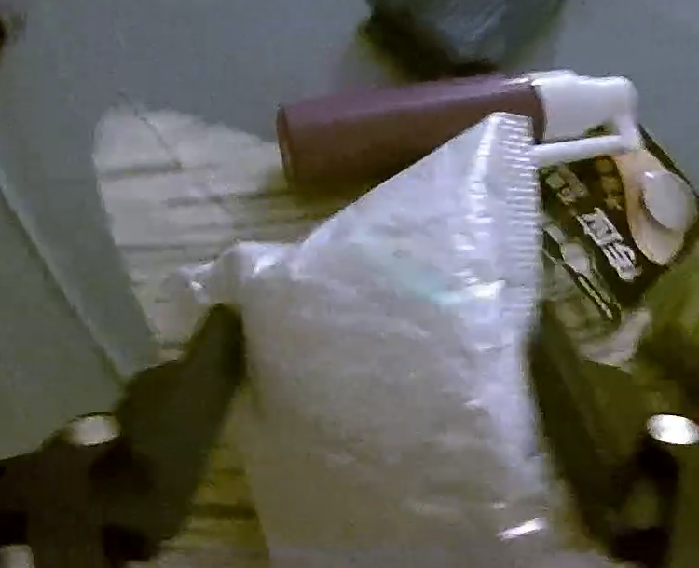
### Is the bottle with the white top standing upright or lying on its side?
It is lying on its side.

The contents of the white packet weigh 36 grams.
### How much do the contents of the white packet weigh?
The contents of the white packet weigh 36 grams.

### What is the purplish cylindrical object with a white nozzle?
It is a pump or spray bottle.

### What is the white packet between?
The white packet is between the two dark jaws of the gripper.

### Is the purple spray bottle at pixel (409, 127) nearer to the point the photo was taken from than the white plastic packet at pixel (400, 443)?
no

